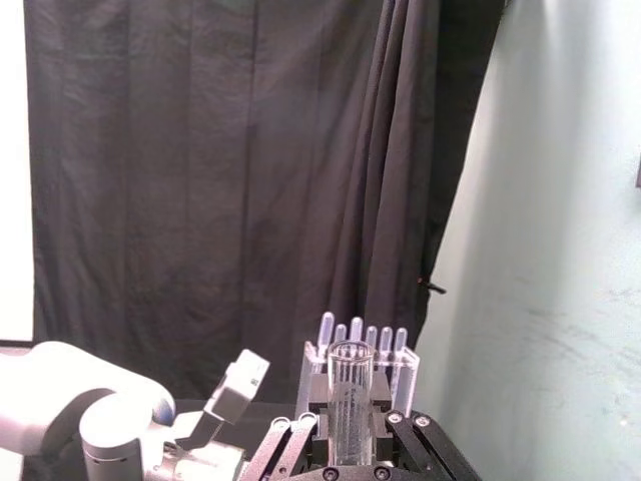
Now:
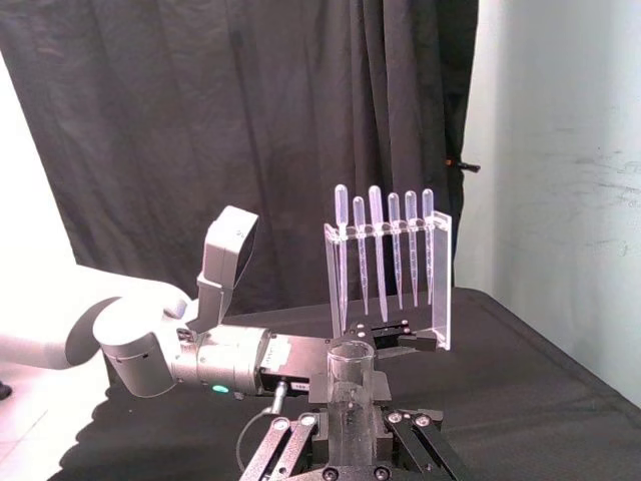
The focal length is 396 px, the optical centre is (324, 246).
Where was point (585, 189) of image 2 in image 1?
[533, 338]
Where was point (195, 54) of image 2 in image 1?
[211, 133]
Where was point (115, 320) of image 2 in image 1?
[105, 418]
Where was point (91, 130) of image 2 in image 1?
[91, 175]
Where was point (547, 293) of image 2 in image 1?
[488, 424]
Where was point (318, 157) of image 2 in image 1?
[302, 250]
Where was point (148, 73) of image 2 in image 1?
[163, 139]
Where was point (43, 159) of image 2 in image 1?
[34, 191]
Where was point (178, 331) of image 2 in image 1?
[165, 444]
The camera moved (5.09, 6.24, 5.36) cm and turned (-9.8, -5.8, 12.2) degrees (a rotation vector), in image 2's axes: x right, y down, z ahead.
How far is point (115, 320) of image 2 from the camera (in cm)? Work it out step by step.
Same point in image 1: (105, 418)
Lens distortion: small
With the camera's turn undone = (105, 418) rotated by (9.8, 5.8, -12.2) degrees = (196, 370)
Parallax in x = 196 − 115 = 81 px
Pixels from centre = 196 − 324 = -128 px
Depth = (focal length × move right − pixels from centre × move ahead) / parallax = (396 × 5.09 − (-128) × 5.36) / 81 = (2015.64 − (-686.08)) / 81 = 2701.72 / 81 = 33.4 cm
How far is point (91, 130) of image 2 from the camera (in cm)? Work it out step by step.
Same point in image 1: (91, 175)
Lens distortion: small
With the camera's turn undone = (91, 175) rotated by (9.8, 5.8, -12.2) degrees = (119, 155)
Parallax in x = 119 − 91 = 28 px
Pixels from centre = 119 − 324 = -205 px
Depth = (focal length × move right − pixels from centre × move ahead) / parallax = (396 × 5.09 − (-205) × 5.36) / 28 = (2015.64 − (-1098.8)) / 28 = 3114.44 / 28 = 111.2 cm
